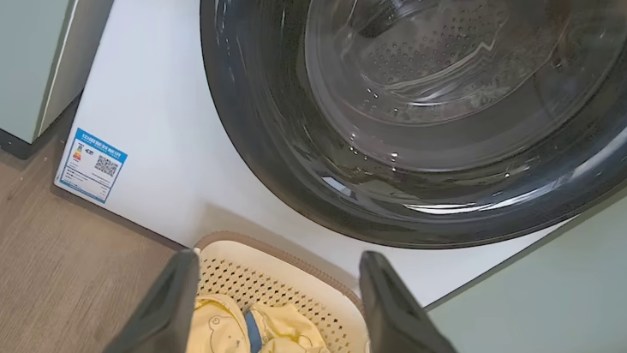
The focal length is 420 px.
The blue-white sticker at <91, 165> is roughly 7.0 cm across.
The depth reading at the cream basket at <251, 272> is 60.8 cm.
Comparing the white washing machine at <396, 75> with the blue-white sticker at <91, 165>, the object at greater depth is the blue-white sticker.
